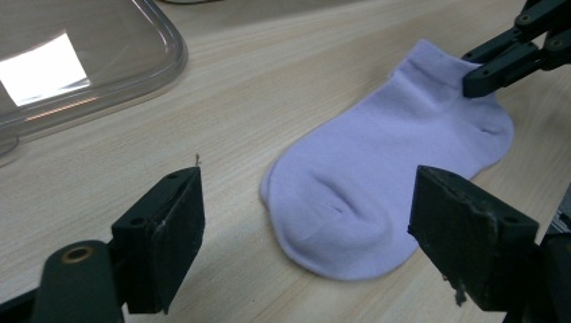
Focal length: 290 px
In the actual world, the spot at (340, 256) is how far from the sock at (391, 182), in cm? Round it.
approx. 6 cm
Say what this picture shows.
A light purple sock lies on a pale wood-grain surface, with black gripper parts around it and a clear plastic container in the corner.
What is the depth value of the spot at (344, 96), in cm? Round it.
approx. 20 cm
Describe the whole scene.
A pale wood-grain surface fills most of the view, with a lavender ankle sock lying flat on it. Black gripper fingers reach in from the bottom corners, and another black jaw-like part touches the sock's opening at the upper right. Part of a see-through container with a bright reflection is at the upper left.
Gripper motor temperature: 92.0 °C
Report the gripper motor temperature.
92.0 °C
Checking: how far is the sock at (391, 182) from my camera right now, in cm? Round it.
approx. 17 cm
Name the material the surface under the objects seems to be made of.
It seems to be made of light wood or a wood-look laminate.
Depth check: which is nearer the camera, the spot at (529, 205) or the spot at (159, 135)?
the spot at (159, 135)
